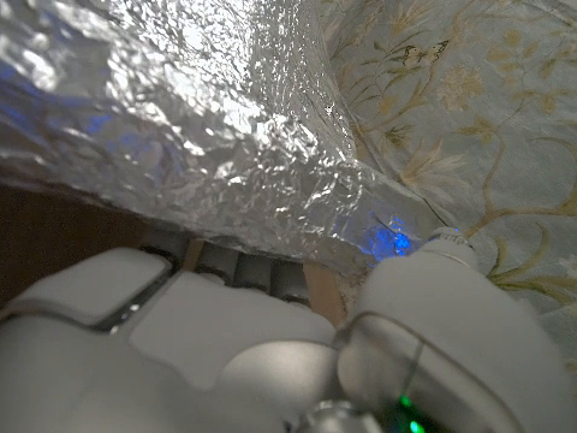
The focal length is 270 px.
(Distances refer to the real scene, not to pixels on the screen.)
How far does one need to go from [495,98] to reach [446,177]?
14.0cm

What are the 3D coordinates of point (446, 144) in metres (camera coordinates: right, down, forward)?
(0.273, -0.114, 0.483)

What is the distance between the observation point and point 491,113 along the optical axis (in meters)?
0.458

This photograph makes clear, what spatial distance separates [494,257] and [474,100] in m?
0.255

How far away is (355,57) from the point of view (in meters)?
0.712

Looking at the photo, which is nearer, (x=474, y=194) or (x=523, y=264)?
(x=523, y=264)

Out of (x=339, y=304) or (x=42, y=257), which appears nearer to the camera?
(x=42, y=257)

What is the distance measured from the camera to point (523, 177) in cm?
40.7

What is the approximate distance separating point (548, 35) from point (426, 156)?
24.0cm

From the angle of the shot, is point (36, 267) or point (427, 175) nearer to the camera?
point (36, 267)

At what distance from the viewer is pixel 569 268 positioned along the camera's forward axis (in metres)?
0.351

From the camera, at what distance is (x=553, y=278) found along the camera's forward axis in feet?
1.166

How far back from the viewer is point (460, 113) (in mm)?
486

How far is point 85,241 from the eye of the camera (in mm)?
141

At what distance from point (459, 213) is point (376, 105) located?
28.9 cm

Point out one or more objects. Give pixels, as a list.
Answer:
- foil (162, 120)

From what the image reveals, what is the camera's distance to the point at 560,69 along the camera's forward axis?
43.0cm

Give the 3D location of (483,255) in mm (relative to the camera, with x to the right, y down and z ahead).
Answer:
(282, 53, 402)
